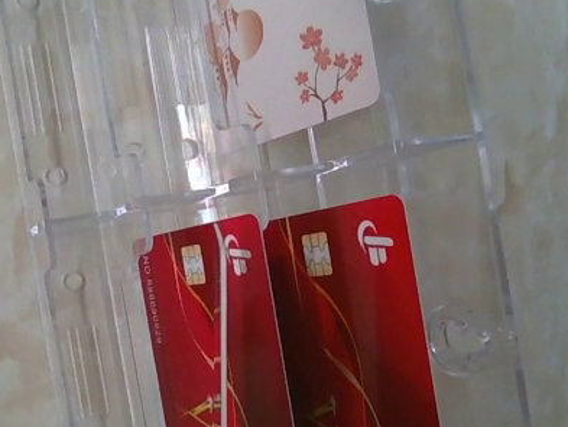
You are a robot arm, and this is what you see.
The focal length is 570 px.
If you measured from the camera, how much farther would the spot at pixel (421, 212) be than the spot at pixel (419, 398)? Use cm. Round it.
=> 12
